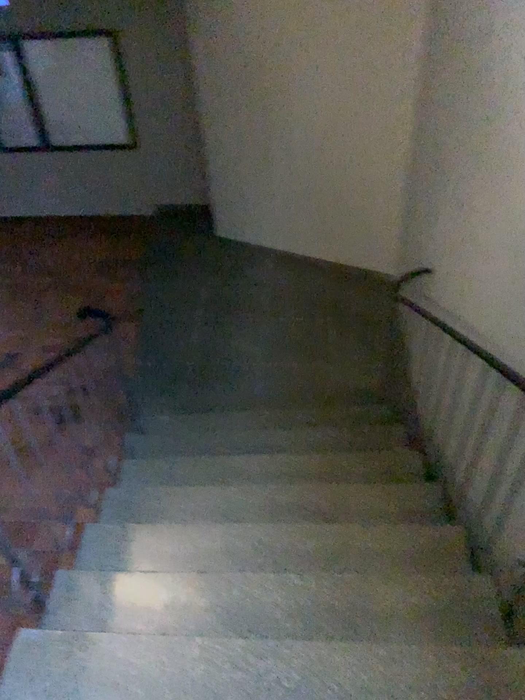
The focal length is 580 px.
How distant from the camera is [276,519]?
8.55 ft

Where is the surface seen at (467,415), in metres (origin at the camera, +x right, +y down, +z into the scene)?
(1.08, 0.38, 3.05)

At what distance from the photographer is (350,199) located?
196 inches

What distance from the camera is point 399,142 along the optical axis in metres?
4.53

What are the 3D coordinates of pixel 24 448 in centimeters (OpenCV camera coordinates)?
(-177, 79, 435)

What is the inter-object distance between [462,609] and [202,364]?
9.86 ft

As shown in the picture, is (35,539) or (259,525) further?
(35,539)

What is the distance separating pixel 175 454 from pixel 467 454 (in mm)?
1607

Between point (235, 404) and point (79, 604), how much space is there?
218 cm

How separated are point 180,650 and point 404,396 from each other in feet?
9.51

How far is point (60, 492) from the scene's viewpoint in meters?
4.02

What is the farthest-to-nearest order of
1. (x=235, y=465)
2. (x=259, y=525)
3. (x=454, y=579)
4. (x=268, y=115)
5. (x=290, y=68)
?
1. (x=268, y=115)
2. (x=290, y=68)
3. (x=235, y=465)
4. (x=259, y=525)
5. (x=454, y=579)

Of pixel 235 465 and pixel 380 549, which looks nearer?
pixel 380 549

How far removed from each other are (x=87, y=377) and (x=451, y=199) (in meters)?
3.20

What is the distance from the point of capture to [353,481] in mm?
2977

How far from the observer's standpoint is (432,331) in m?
4.09

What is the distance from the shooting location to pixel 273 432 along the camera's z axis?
3.66m

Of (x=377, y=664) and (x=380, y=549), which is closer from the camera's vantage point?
(x=377, y=664)

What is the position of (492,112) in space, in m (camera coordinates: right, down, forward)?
(1.10, -1.10, 2.78)

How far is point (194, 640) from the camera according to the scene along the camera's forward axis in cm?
188

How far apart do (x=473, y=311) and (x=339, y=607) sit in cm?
170

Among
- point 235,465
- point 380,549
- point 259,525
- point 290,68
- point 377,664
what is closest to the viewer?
point 377,664

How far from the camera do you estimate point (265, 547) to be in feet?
7.87
